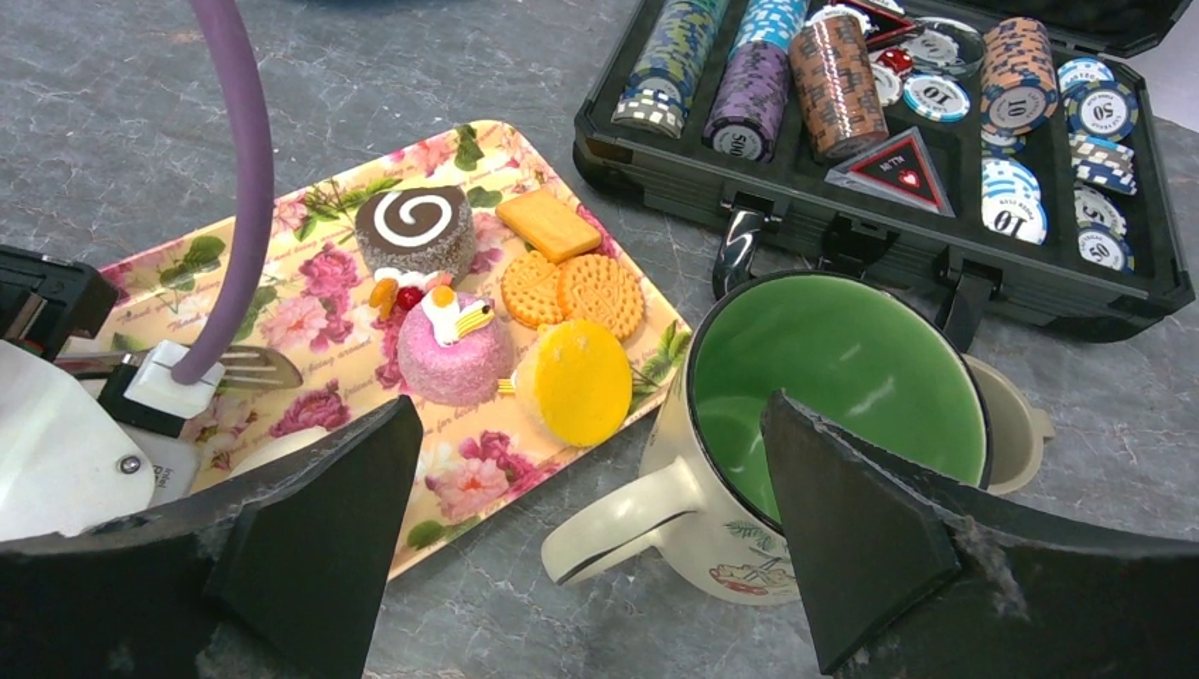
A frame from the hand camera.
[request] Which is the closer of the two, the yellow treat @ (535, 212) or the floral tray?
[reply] the floral tray
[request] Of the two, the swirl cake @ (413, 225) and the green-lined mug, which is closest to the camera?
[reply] the green-lined mug
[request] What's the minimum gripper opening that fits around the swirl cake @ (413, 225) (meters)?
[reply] about 0.056 m
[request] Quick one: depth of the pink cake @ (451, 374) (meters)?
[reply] about 0.278 m
